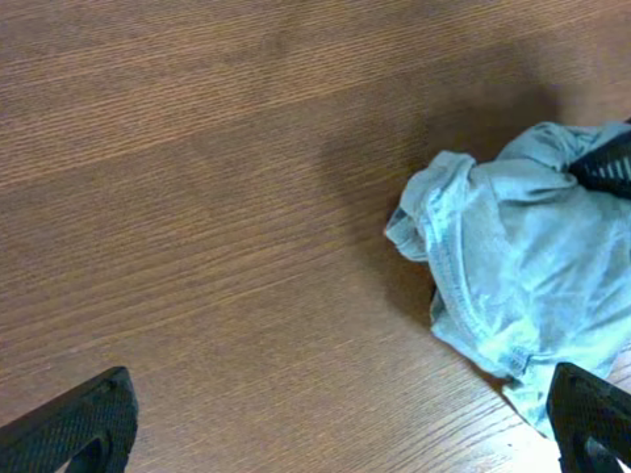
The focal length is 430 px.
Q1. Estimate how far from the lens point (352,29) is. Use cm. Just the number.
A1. 28.2

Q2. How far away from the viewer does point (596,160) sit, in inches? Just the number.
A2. 9.2

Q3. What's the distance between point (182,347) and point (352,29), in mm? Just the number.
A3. 231

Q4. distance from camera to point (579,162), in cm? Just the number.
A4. 24.2

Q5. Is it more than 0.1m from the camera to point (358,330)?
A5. Yes.

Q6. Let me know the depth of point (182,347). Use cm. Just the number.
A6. 26.3

